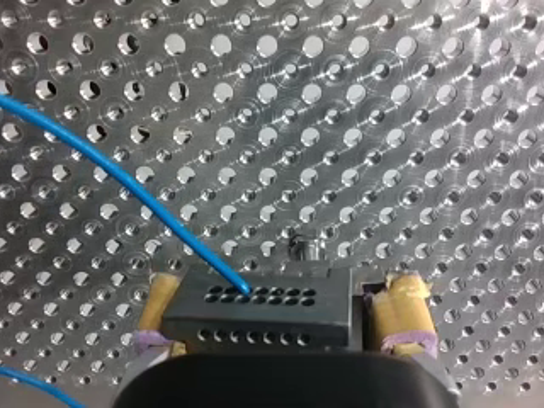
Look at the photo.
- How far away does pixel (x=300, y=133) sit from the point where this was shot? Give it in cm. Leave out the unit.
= 23.9
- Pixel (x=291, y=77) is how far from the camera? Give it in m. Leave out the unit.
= 0.229
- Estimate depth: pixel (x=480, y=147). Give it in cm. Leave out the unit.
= 23.9
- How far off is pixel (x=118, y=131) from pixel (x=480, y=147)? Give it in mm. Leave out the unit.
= 169
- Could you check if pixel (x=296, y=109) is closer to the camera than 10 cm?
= no
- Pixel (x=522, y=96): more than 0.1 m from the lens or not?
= yes
